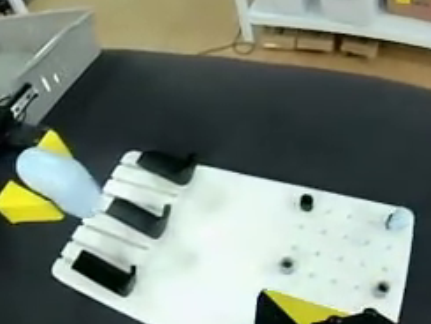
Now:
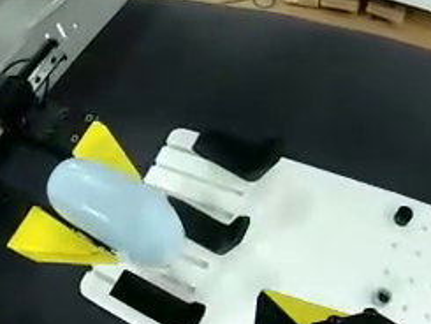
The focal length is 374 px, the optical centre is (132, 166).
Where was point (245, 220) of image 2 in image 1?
[167, 210]
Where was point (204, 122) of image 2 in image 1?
[153, 146]
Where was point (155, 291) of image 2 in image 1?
[104, 265]
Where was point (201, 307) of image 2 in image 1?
[135, 271]
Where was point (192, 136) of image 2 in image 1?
[137, 155]
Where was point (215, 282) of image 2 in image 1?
[152, 260]
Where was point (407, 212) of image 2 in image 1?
[308, 199]
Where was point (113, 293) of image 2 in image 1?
[72, 267]
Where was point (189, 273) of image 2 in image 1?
[133, 254]
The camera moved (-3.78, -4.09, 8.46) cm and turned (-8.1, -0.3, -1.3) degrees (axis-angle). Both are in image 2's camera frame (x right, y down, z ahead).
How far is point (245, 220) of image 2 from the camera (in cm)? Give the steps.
Match in image 1: (167, 210)
Lens distortion: small
Without the rotation = (167, 210) rotated by (8.1, 0.3, 1.3) degrees = (168, 158)
Disparity in x = 168 - 245 = -77 px
Pixels from centre = 168 - 132 = 36 px
Depth = (focal length * move right - pixels from centre * move ahead) / disparity = (374 * (-3.78) - 36 * 8.46) / (-77) = (-1413.72 - 304.56) / (-77) = -1718.28 / (-77) = 22.3 cm
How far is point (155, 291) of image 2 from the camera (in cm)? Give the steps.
Match in image 1: (104, 265)
Lens distortion: too large to triangulate
Depth by eye ≈ 22.4 cm
